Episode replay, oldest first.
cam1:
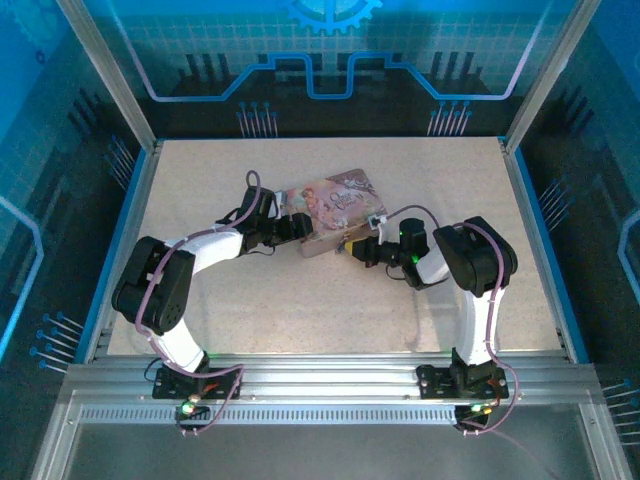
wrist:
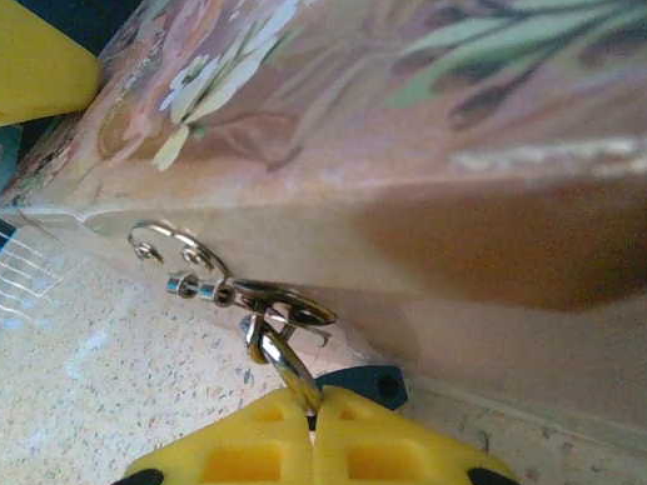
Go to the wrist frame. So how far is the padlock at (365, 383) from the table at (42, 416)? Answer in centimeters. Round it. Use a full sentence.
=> Measured in 3D, the distance from the padlock at (365, 383) to the table at (42, 416) is 23 cm.
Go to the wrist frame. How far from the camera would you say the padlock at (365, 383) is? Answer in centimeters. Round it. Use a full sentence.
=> From the lens, the padlock at (365, 383) is about 10 cm away.
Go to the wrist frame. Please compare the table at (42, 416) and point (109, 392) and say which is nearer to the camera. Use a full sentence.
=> Between the table at (42, 416) and point (109, 392), the lens is nearest to point (109, 392).
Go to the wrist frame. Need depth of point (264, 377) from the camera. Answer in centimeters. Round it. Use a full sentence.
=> From where the picture was taken, point (264, 377) is about 16 cm away.
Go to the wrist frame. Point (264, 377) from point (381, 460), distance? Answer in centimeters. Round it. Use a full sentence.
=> Between point (264, 377) and point (381, 460), the distance is 9 cm.
